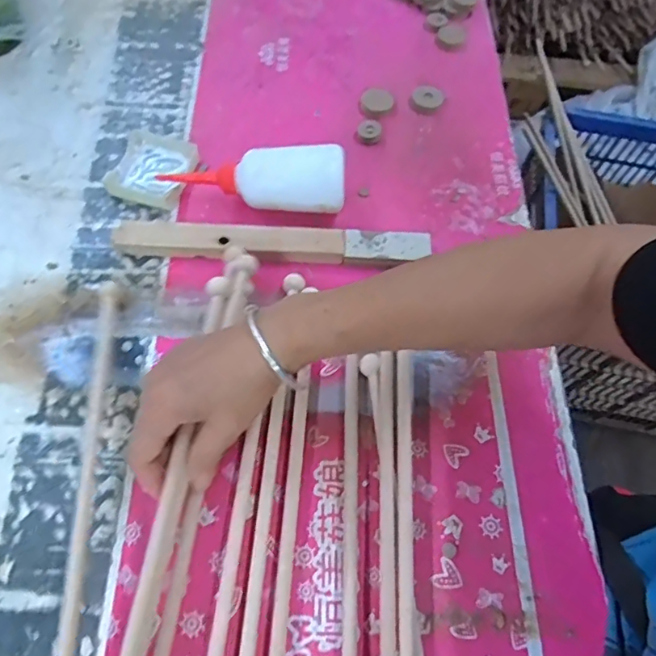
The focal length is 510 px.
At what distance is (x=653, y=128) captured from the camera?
0.92 metres

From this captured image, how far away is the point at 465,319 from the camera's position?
32.0 cm

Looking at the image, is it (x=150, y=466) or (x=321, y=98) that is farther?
(x=321, y=98)

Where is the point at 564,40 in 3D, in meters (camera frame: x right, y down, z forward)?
(0.628, -0.763, 1.359)

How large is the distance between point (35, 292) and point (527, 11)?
4.565 ft

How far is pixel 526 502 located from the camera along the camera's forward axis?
1.304ft

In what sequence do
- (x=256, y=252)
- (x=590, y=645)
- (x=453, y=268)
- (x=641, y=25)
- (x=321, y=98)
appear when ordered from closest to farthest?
(x=453, y=268) < (x=590, y=645) < (x=256, y=252) < (x=321, y=98) < (x=641, y=25)

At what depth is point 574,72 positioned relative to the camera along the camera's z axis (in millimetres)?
1409

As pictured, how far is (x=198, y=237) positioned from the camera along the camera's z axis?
47.4 centimetres

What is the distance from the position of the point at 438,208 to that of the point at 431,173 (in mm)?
47

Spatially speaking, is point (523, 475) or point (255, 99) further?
point (255, 99)

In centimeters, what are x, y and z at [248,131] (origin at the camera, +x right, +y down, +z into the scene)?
(-8.6, -21.2, 55.1)

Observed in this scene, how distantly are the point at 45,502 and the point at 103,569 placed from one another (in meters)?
0.07

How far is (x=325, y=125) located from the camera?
55.1 cm

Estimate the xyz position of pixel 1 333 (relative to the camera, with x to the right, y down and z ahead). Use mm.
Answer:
(-283, 4, 443)

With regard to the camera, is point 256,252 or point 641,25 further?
point 641,25

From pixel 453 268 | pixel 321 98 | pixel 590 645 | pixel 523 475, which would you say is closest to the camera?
pixel 453 268

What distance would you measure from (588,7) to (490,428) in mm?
1361

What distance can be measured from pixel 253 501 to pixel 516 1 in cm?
142.9

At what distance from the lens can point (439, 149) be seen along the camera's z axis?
55.5 cm

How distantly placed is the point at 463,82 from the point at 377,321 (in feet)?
1.32

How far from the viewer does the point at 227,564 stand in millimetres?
371

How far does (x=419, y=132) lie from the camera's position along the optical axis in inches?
21.99
